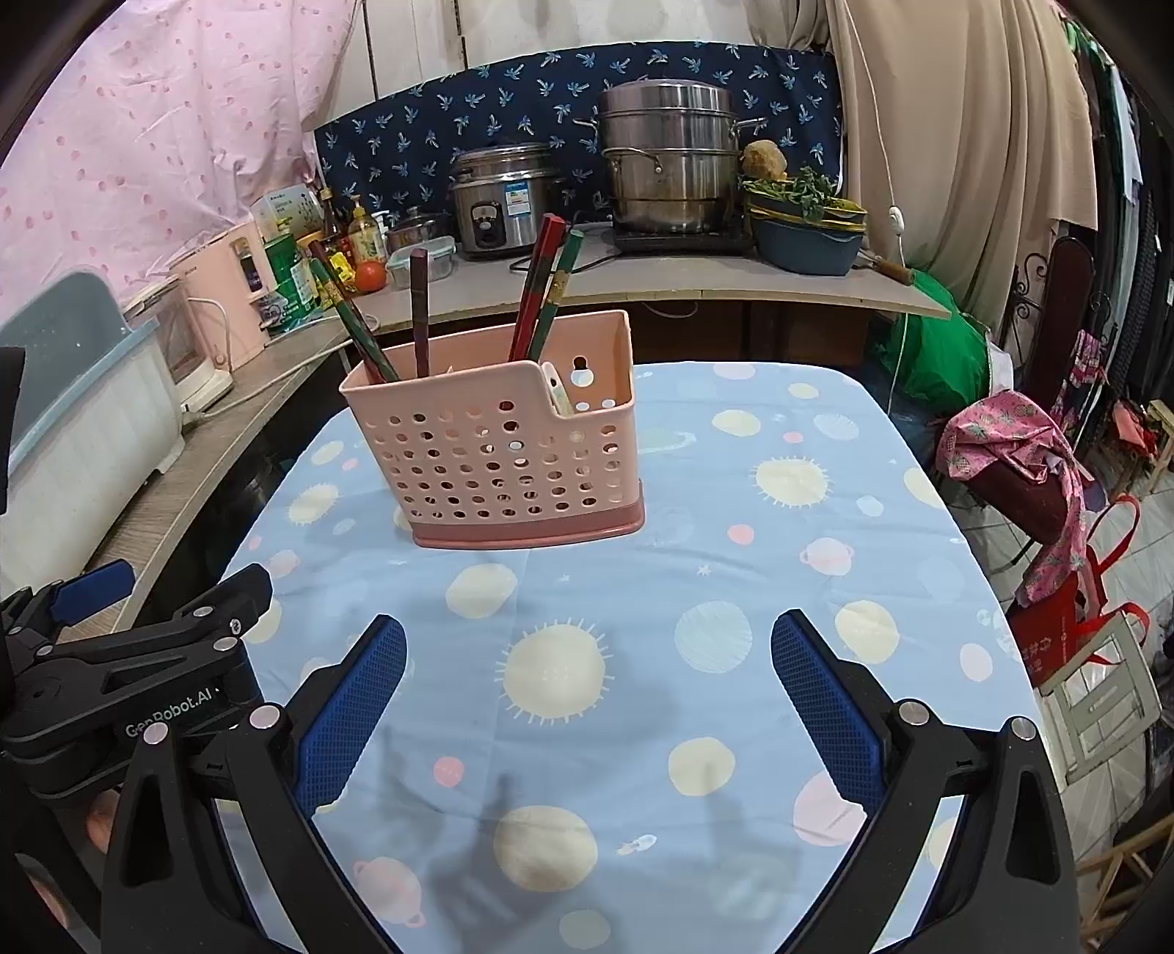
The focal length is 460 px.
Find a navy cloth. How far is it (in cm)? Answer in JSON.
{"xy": [389, 153], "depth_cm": 91.4}
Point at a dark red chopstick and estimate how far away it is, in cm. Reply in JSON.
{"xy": [552, 230], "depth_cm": 18.9}
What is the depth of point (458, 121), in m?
0.860
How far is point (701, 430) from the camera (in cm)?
41.6
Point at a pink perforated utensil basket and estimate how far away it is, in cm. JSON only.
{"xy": [483, 465], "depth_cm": 28.9}
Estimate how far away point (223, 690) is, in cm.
8.1
